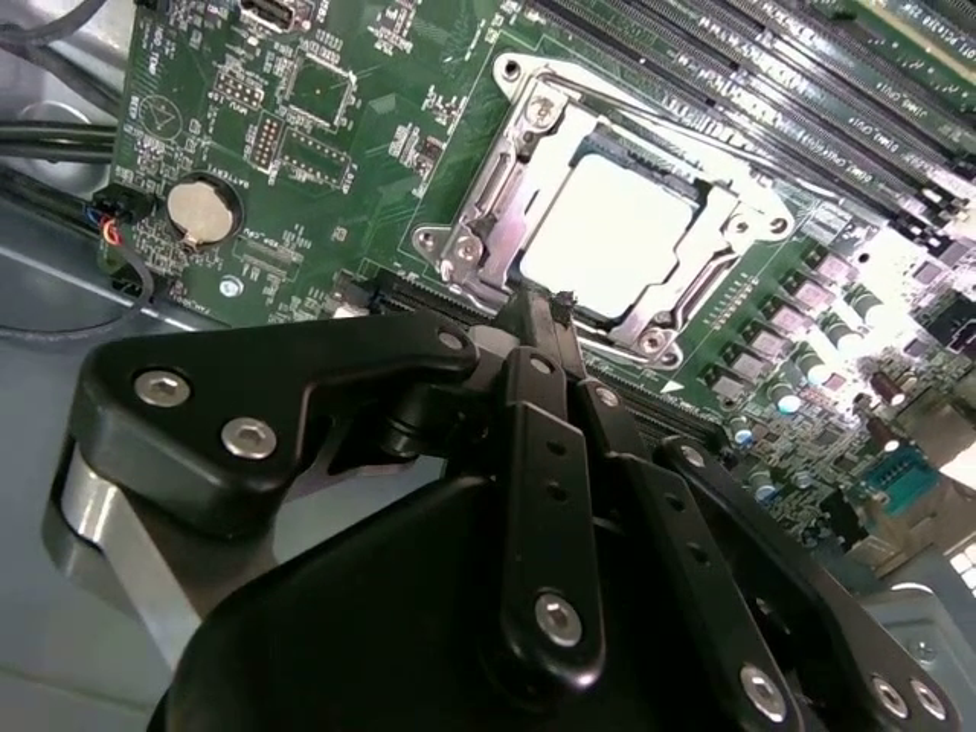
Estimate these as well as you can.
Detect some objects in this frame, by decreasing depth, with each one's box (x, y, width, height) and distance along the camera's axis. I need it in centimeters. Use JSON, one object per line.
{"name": "cylindrical capacitor", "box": [747, 467, 29, 35], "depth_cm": 23.8}
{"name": "cylindrical capacitor", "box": [729, 416, 26, 31], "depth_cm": 22.1}
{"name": "cylindrical capacitor", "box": [866, 416, 35, 37], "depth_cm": 21.8}
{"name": "cylindrical capacitor", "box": [769, 381, 33, 34], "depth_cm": 21.2}
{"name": "cylindrical capacitor", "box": [869, 371, 38, 36], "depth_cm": 21.1}
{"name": "black cable", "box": [0, 186, 99, 52], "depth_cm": 20.7}
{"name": "cylindrical capacitor", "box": [796, 349, 37, 37], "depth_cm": 20.4}
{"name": "cylindrical capacitor", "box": [825, 322, 38, 35], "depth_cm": 19.9}
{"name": "cylindrical capacitor", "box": [849, 293, 42, 35], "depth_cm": 19.3}
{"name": "black cable", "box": [0, 140, 113, 25], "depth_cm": 19.0}
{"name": "black cable", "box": [0, 120, 116, 25], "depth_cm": 18.6}
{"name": "black cable", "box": [0, 40, 122, 77], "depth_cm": 18.3}
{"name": "black cable", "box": [0, 246, 154, 99], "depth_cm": 18.1}
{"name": "green motherboard", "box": [111, 0, 865, 526], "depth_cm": 17.6}
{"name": "black memory slot", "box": [532, 0, 366, 218], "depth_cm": 17.2}
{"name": "black memory slot", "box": [659, 0, 296, 166], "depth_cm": 16.8}

